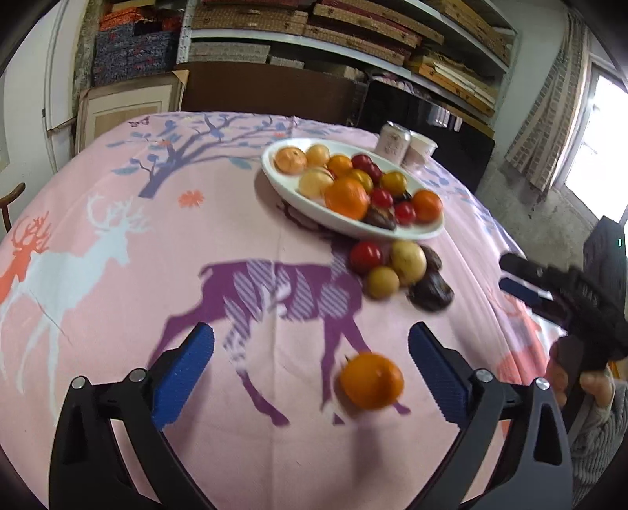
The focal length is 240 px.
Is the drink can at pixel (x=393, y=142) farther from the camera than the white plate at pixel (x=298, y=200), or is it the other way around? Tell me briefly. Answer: Farther: the drink can
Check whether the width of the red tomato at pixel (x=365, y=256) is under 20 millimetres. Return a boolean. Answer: False
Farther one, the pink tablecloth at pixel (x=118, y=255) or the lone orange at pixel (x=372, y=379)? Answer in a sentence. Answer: The pink tablecloth lies farther out.
